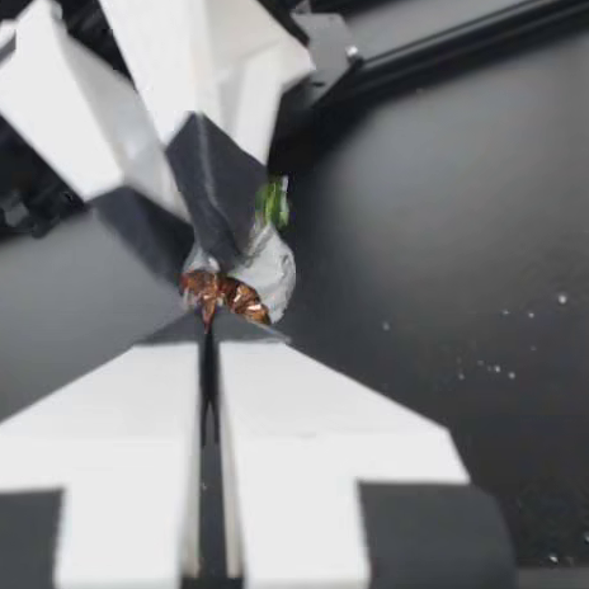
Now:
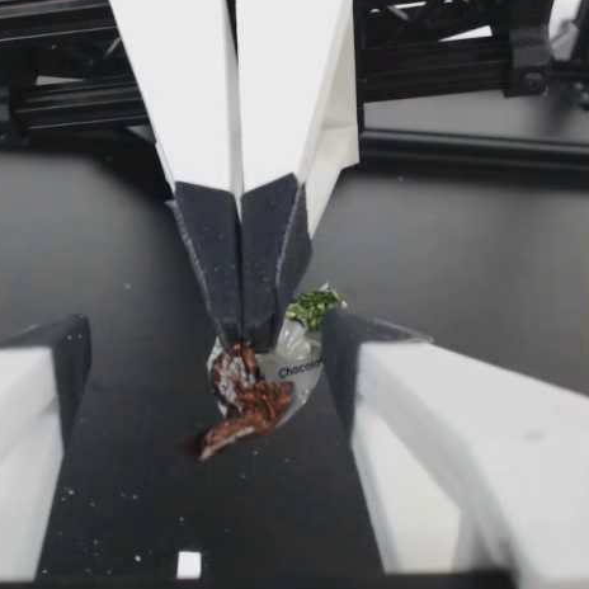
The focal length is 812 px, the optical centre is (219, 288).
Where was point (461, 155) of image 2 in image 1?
[470, 42]
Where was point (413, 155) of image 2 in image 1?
[424, 63]
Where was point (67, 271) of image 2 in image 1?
[145, 299]
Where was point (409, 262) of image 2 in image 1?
[450, 162]
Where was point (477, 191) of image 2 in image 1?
[497, 68]
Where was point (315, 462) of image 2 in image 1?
[414, 377]
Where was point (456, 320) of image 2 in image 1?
[511, 197]
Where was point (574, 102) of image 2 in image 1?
out of view
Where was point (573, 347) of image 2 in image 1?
out of view
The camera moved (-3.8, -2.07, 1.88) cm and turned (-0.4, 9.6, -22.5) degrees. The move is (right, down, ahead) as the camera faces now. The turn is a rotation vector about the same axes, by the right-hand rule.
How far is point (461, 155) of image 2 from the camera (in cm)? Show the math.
Same point in image 1: (470, 42)
Lens distortion: small
Without the rotation = (470, 42) rotated by (0.4, -9.6, 22.5) degrees = (402, 131)
Parallax in x = 402 - 461 = -59 px
Pixels from centre = 402 - 219 = 183 px
Depth = (focal length * move right - pixels from centre * move ahead) / parallax = (812 * (-3.8) - 183 * 1.88) / (-59) = (-3085.6 - 344.04) / (-59) = -3429.64 / (-59) = 58.1 cm
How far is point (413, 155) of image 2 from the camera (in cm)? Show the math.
Same point in image 1: (424, 63)
Lens distortion: small
Without the rotation = (424, 63) rotated by (0.4, -9.6, 22.5) degrees = (356, 132)
Parallax in x = 356 - 413 = -57 px
Pixels from centre = 356 - 219 = 137 px
Depth = (focal length * move right - pixels from centre * move ahead) / parallax = (812 * (-3.8) - 137 * 1.88) / (-57) = (-3085.6 - 257.56) / (-57) = -3343.16 / (-57) = 58.7 cm
